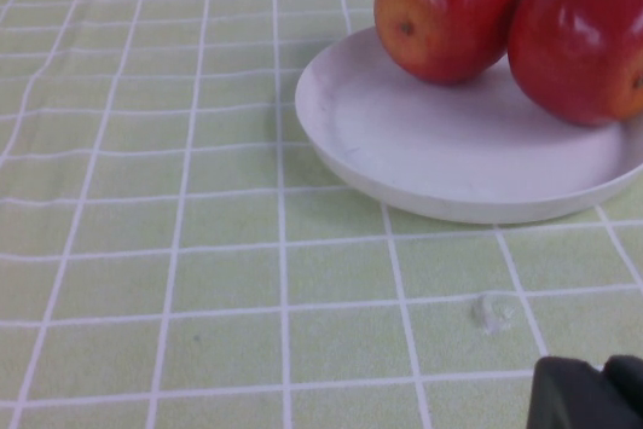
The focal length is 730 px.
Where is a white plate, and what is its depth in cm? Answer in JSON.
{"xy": [471, 154], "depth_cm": 36.6}
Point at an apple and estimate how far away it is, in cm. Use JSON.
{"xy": [444, 11], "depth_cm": 36.5}
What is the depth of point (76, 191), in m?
0.36
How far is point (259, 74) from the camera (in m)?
0.44
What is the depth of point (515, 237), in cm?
32.1
